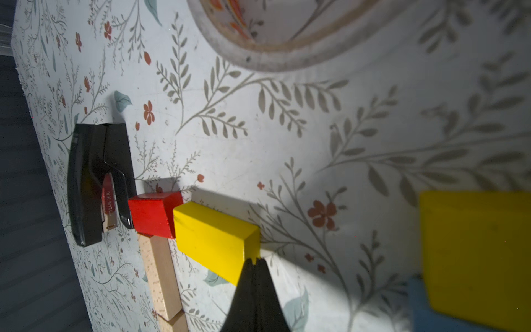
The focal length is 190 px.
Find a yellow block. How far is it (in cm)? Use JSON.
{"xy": [216, 239], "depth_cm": 10.3}
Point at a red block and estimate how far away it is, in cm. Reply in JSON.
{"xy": [152, 206], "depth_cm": 14.1}
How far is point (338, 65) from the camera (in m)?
0.070
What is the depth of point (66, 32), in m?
0.212
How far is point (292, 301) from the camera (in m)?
0.103
